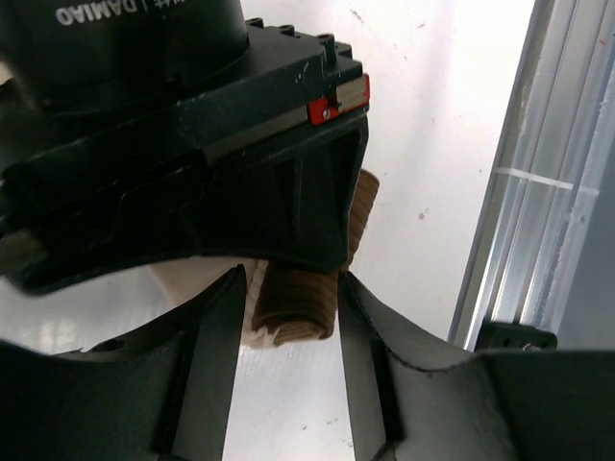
In the real scene, the surface at (462, 128) and the surface at (396, 257) are separated by 88mm, point to point.
Seen from the camera, the surface at (391, 27) lies at a depth of 197mm.
Between the surface at (252, 326) and the surface at (397, 286), the object deeper in the scene is the surface at (397, 286).
The Euclidean distance from the surface at (397, 286) to the surface at (391, 27) measures 143mm.
The camera sees the surface at (396, 257) at a depth of 219mm.
Of the surface at (195, 123) and the surface at (263, 439), the lower depth value goes to the surface at (195, 123).
